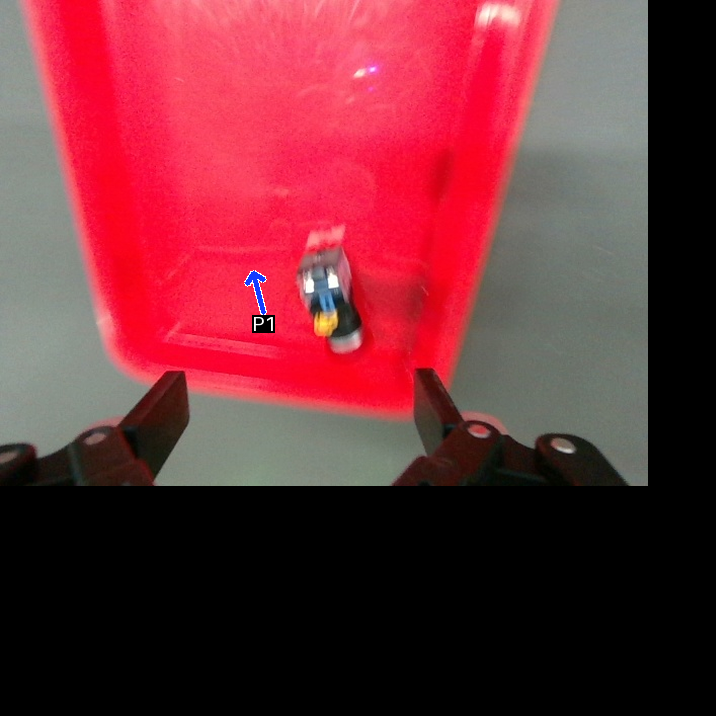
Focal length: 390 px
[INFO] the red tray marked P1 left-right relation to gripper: Left.
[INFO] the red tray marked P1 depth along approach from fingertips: 12.9 centimeters.
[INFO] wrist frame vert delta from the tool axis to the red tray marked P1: 3.1 centimeters up.
